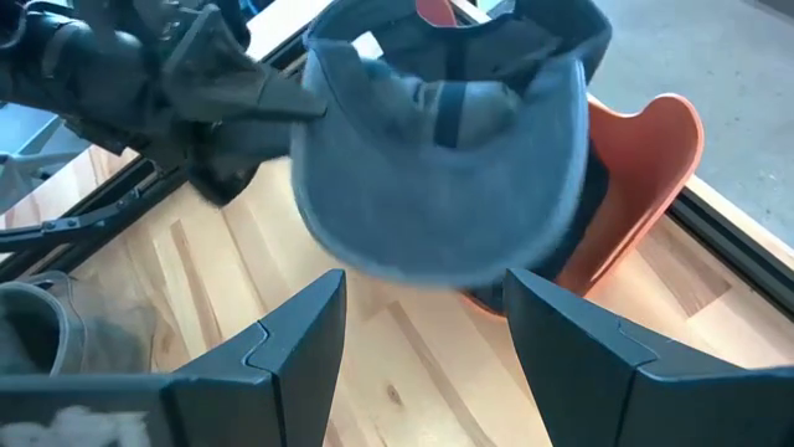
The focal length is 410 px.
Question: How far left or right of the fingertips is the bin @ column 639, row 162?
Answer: Best guess: 6.7 in right.

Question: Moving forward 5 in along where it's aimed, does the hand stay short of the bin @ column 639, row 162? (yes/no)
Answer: yes

